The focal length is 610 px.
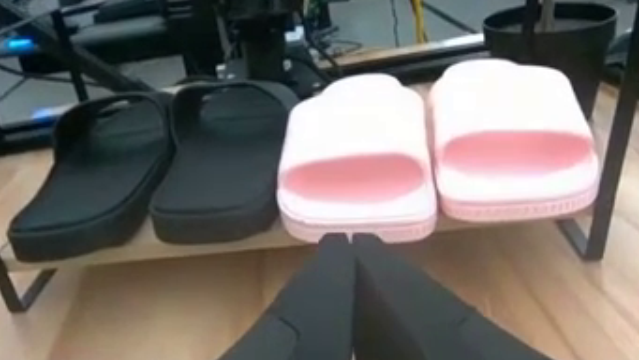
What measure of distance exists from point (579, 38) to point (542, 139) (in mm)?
209

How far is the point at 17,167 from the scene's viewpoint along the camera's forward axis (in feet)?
2.250

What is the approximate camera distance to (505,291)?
1.238 feet

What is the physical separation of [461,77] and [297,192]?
14.0cm

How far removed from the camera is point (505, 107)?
0.382 meters

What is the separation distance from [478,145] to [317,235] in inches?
4.50

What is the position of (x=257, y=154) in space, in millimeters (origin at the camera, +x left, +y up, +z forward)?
(45, 19, 440)

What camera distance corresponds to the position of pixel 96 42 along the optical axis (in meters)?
1.075

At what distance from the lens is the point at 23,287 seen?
1.466ft

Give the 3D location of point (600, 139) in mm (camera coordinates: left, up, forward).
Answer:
(-251, 36, 549)

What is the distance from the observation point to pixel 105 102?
535 millimetres

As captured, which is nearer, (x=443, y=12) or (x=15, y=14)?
(x=15, y=14)

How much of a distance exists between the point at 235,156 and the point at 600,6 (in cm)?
38.4

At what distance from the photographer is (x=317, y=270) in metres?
0.089

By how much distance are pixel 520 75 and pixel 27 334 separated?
0.372 metres

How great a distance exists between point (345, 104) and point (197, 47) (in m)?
0.745

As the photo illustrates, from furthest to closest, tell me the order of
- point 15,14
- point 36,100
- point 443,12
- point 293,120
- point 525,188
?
1. point 443,12
2. point 36,100
3. point 15,14
4. point 293,120
5. point 525,188

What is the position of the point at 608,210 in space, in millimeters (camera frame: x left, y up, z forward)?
(-176, -18, 376)

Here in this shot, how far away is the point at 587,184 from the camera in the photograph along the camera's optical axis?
1.173ft

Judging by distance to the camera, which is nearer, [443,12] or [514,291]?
[514,291]

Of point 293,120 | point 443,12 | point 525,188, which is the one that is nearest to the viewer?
point 525,188

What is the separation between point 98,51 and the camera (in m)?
1.086
